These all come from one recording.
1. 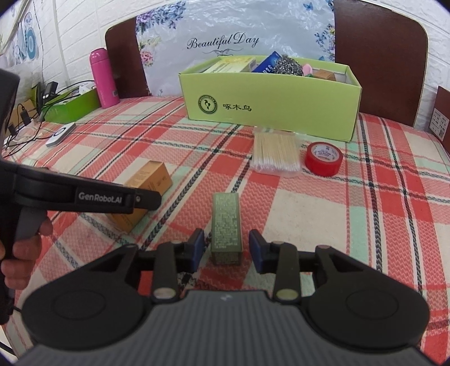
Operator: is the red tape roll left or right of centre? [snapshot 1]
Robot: right
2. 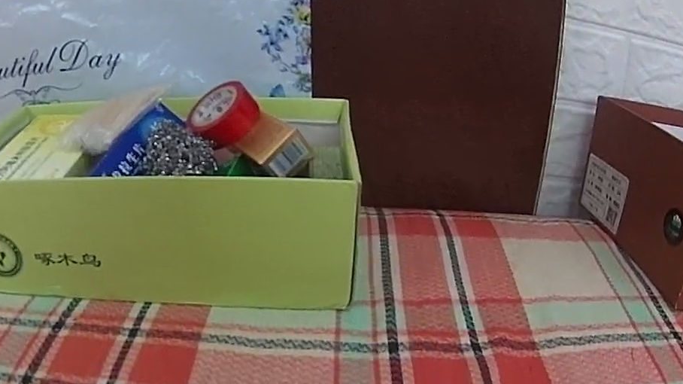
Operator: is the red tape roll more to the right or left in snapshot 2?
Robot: left
